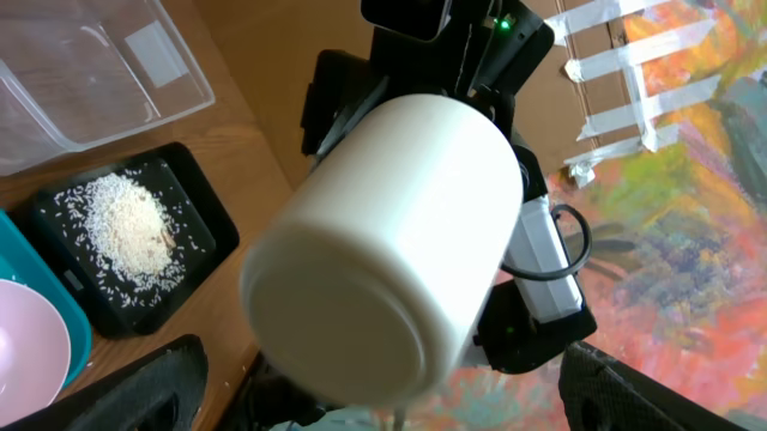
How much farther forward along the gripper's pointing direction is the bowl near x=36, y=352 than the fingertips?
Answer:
17.4 cm
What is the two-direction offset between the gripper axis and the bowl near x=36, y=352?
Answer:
29.8 cm to the left; 17.7 cm down
